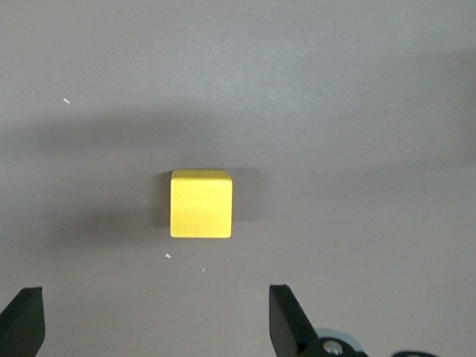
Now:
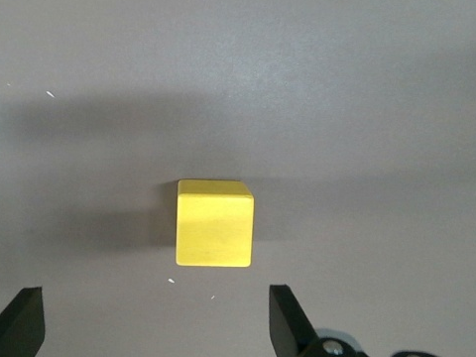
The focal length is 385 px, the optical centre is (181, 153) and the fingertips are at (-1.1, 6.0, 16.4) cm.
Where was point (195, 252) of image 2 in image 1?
[186, 225]
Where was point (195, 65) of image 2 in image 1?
[185, 76]
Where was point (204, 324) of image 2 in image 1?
[197, 293]
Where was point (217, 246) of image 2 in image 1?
[203, 220]
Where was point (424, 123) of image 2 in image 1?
[376, 120]
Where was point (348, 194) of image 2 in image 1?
[315, 180]
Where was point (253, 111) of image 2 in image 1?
[233, 112]
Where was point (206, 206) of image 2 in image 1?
[194, 188]
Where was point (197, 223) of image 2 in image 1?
[187, 202]
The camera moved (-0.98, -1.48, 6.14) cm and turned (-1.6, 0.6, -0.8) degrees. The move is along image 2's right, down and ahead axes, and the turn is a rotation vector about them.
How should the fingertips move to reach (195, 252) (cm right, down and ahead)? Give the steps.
In image 1: (186, 225)
Lens distortion: small
Corrected for the turn = (186, 225) rotated by (1.6, -0.6, 0.8) degrees = (181, 214)
Parallax in y = 214 − 252 = -38 px
Pixels from centre = 214 − 153 = 61 px
Depth = (focal length × move down − pixels from centre × move ahead) ÷ parallax = (385 × (-1.48) − 61 × 6.14) ÷ (-38) = (-569.8 − 374.54) ÷ (-38) = -944.34 ÷ (-38) = 24.9 cm
Right of the camera = (x − centre x) × depth ÷ focal length = (195 − 181) × 24.9 ÷ 385 = 0.9 cm
Down from the camera = (y − centre y) × depth ÷ focal length = (252 − 153) × 24.9 ÷ 385 = 6.4 cm
From the fingertips = (right, down, depth) − fingertips = (0.9, 6.4, 24.9) − (-1.1, 6.0, 16.4) = (2.0, 0.4, 8.5) cm
Between the fingers? no
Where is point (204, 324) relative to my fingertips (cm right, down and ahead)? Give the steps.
In image 1: (197, 293)
Lens distortion: small
Corrected for the turn = (197, 293) rotated by (1.6, -0.6, 0.8) degrees = (191, 281)
Parallax in y = 281 − 324 = -43 px
Pixels from centre = 281 − 153 = 128 px
Depth = (focal length × move down − pixels from centre × move ahead) ÷ parallax = (385 × (-1.48) − 128 × 6.14) ÷ (-43) = (-569.8 − 785.92) ÷ (-43) = -1355.72 ÷ (-43) = 31.5 cm
Right of the camera ≈ 1.9 cm
Down from the camera ≈ 14.2 cm
From the fingertips = (right, down, depth) − fingertips = (1.9, 14.2, 31.5) − (-1.1, 6.0, 16.4) = (3.0, 8.2, 15.1) cm
Between the fingers? no
